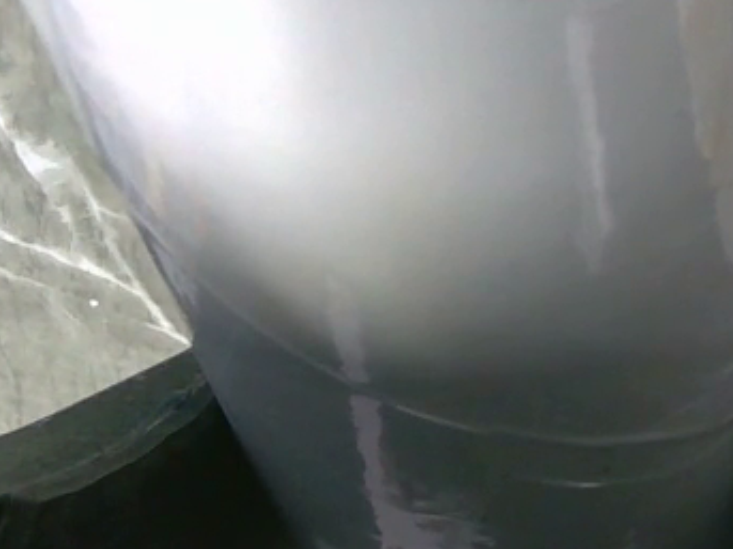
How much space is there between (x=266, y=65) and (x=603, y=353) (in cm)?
3.1

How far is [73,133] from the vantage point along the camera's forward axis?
1.009 feet

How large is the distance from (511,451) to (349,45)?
0.04 meters

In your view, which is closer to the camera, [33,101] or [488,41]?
[488,41]

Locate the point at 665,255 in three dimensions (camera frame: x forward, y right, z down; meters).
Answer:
(0.061, 0.021, -0.001)

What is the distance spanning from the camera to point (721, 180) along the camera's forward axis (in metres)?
0.06

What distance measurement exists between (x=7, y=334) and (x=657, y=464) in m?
0.29

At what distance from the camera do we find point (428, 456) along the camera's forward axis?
0.245 ft

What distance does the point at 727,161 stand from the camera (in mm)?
58

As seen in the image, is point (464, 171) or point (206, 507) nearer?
point (464, 171)

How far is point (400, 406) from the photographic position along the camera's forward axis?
0.233ft

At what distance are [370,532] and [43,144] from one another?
9.98 inches

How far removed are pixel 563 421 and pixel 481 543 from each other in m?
0.02

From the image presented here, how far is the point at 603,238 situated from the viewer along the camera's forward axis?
59mm

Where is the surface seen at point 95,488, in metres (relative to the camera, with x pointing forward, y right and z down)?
(0.081, -0.020, 0.017)

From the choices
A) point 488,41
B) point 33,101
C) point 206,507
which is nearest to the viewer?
point 488,41

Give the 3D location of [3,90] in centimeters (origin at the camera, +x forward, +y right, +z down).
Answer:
(31.2, -10.9, -5.8)

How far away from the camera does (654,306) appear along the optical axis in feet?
0.21

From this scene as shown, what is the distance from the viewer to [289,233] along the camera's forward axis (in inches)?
2.48

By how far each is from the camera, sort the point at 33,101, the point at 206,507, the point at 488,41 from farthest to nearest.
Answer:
1. the point at 33,101
2. the point at 206,507
3. the point at 488,41

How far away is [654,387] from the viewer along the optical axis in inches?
2.74

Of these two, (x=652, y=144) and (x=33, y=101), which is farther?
(x=33, y=101)
